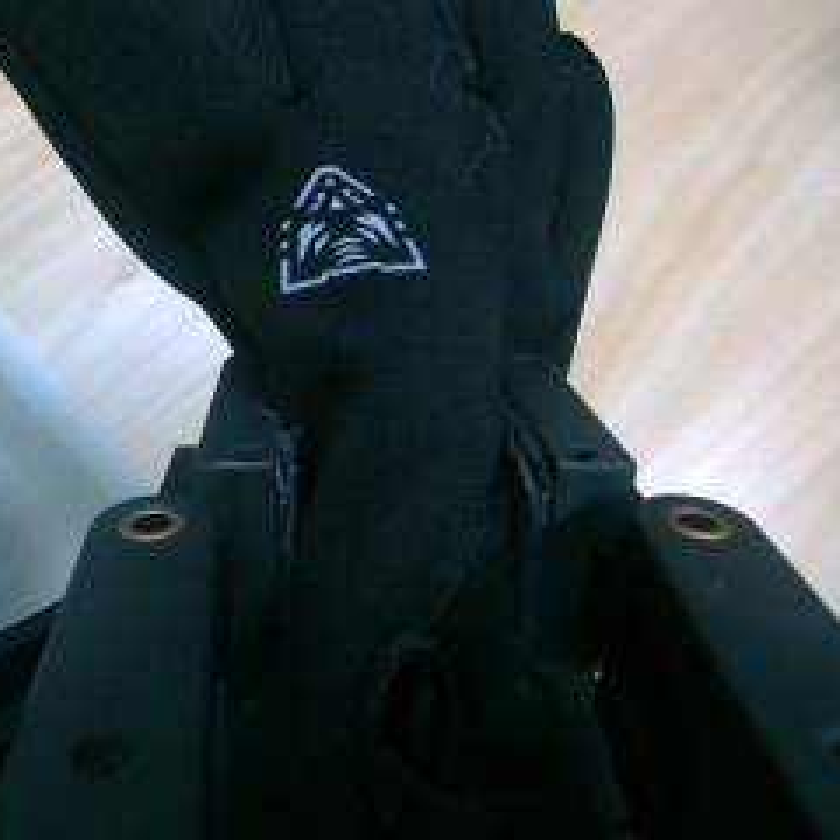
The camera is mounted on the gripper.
Any idea how wide the small white triangular logo located at (351, 236) is?
1.5 centimetres
What depth would a depth sensor at the camera report for the small white triangular logo located at (351, 236)?
9.5 centimetres
Find the depth of the black glove located at (379, 351).
9.1 centimetres
how far the black glove located at (379, 351) from the small white triangular logo located at (351, 236)
1.6 centimetres
